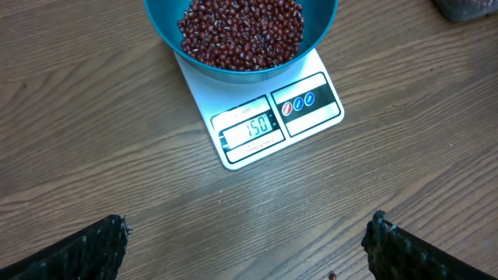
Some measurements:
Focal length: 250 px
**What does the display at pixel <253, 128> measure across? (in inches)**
0.8

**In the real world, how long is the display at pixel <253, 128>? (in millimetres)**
52

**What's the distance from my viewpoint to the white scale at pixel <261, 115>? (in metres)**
0.281

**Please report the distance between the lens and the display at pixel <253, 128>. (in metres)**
0.279

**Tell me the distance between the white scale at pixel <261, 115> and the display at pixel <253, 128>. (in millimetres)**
18

